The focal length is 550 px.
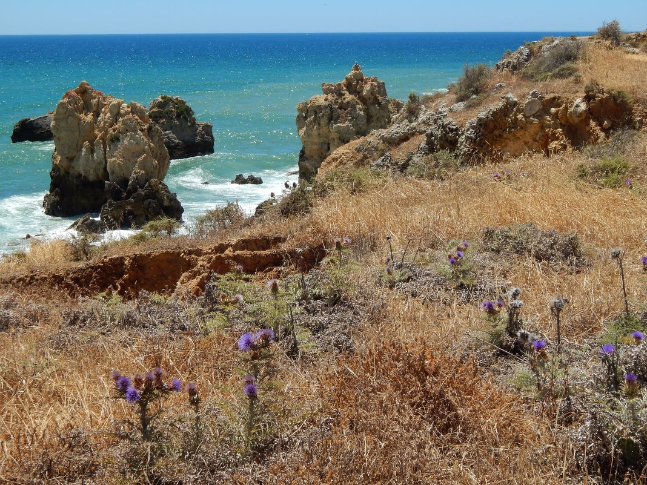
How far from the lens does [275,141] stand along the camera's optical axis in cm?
3897

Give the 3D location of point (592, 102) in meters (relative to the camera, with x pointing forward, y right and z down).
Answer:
(11.73, 5.71, -2.97)

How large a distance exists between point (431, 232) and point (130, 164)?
664 inches

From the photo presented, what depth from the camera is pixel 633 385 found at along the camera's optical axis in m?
2.66

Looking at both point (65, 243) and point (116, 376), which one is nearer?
point (116, 376)

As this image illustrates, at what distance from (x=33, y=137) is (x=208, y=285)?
4117cm

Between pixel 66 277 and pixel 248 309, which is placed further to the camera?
pixel 66 277

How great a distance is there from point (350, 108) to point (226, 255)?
14069 mm

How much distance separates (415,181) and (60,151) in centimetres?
1792

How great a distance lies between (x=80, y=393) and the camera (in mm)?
3465

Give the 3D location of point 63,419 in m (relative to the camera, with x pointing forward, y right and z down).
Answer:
(3.17, -1.49, 1.02)

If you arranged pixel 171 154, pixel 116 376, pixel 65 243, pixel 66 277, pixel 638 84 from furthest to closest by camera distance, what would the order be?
pixel 171 154 → pixel 638 84 → pixel 65 243 → pixel 66 277 → pixel 116 376

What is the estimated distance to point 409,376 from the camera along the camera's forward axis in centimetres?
315

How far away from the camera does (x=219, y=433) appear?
289cm

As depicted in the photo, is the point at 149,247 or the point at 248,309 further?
the point at 149,247

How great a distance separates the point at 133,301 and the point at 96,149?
1809 centimetres

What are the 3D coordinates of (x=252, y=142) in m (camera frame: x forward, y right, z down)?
(38.84, -5.00, -7.02)

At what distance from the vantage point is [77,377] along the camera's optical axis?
3691 mm

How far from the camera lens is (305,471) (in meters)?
2.47

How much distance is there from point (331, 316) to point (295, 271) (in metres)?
1.82

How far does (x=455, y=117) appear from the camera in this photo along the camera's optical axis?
13.4 meters

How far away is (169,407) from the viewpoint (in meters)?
3.10

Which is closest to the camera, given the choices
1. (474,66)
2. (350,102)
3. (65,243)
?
(65,243)
